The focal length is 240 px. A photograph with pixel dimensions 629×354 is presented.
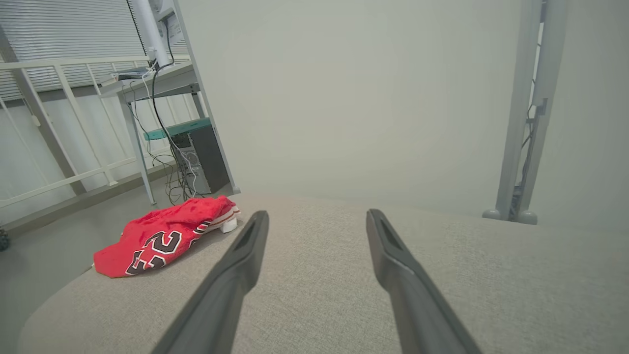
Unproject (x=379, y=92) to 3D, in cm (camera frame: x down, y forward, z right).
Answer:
(-26.5, 62.3, 17.0)

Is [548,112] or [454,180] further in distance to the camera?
[454,180]

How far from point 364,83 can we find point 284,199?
369mm

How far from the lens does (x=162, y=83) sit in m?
1.132

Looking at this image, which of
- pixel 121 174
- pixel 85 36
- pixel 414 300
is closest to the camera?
pixel 414 300

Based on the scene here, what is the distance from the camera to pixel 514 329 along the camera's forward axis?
0.195 metres

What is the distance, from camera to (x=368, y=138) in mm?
691

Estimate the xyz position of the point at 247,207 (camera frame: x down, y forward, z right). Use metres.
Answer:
(0.027, 0.534, -0.145)

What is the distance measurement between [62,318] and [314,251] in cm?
36.6

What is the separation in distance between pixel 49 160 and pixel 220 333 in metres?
2.466

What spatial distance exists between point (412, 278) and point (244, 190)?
1.061 m

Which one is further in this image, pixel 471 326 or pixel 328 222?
pixel 328 222

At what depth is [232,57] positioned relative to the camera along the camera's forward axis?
0.807m

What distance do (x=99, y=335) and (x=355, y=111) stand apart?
67.6 centimetres

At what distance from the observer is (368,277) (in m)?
0.276

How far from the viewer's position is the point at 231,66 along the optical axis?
0.823 metres

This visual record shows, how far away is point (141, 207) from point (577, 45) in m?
2.230

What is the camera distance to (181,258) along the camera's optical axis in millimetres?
384

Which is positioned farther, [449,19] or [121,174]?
[121,174]

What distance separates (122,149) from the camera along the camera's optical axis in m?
2.060

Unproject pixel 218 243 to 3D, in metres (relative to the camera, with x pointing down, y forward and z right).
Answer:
(0.080, 0.404, -0.157)

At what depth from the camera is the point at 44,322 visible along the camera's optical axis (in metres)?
0.328

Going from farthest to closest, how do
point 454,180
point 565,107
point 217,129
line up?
point 217,129 > point 454,180 > point 565,107
